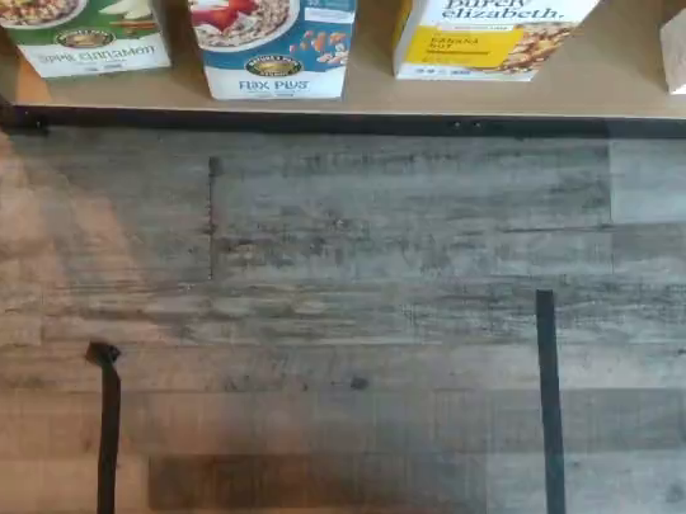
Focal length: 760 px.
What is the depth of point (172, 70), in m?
0.74
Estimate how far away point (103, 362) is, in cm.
80.6
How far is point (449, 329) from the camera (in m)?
0.80
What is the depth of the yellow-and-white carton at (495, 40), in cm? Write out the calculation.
Physical size: about 14.3 cm
Endpoints: (395, 40), (564, 40)
Size in pixels = 564 - 395 = 169 px
Distance = focal length * physical size / size in pixels = 760 * 14.3 / 169 = 64.3 cm
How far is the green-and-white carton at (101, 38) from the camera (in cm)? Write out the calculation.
Physical size: about 12.6 cm
Endpoints: (12, 38), (164, 38)
Size in pixels = 164 - 12 = 152 px
Distance = focal length * physical size / size in pixels = 760 * 12.6 / 152 = 63.0 cm
